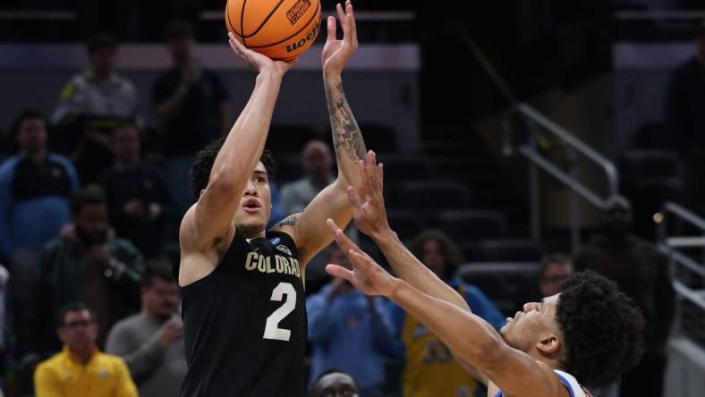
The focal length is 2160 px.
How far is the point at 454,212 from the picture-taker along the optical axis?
18463 mm

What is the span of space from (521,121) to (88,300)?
10.2 meters

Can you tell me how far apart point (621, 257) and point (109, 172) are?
3.80 metres

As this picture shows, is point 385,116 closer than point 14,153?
No

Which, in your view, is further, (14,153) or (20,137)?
(14,153)

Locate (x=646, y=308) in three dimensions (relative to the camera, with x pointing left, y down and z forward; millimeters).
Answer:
(-1889, 710, 13878)

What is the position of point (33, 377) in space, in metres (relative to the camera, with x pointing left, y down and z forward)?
(1.97, 1.11, 13.31)

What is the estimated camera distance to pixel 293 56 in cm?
737

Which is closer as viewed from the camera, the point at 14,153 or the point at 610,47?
the point at 14,153

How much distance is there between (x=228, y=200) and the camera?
662 cm

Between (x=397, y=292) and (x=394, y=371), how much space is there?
889cm

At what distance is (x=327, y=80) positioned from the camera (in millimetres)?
7656

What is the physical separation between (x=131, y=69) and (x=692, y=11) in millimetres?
5654

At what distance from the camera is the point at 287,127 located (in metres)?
20.2

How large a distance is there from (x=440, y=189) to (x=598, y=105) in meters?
2.85

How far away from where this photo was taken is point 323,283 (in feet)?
49.7

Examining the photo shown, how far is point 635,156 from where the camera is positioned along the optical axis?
64.0ft

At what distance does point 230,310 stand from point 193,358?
20 cm

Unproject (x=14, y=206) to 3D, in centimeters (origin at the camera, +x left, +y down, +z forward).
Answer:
(235, 6, 1500)

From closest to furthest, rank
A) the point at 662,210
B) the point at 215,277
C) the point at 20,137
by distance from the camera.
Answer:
the point at 215,277, the point at 20,137, the point at 662,210

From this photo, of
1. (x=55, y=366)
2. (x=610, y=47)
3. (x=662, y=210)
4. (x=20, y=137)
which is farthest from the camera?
(x=610, y=47)

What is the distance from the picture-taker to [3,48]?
21.2 meters

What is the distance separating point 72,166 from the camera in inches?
610
